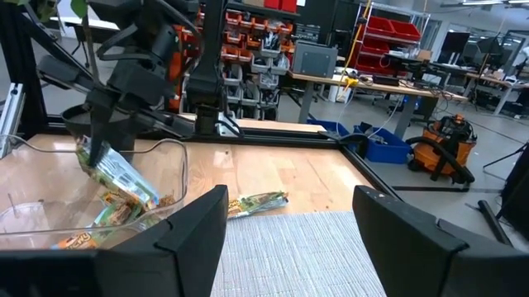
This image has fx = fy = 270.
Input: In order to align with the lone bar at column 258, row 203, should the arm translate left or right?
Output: For the lone bar at column 258, row 203, it's left.
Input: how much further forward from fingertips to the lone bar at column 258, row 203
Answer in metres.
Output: 0.292 metres in the pointing direction.
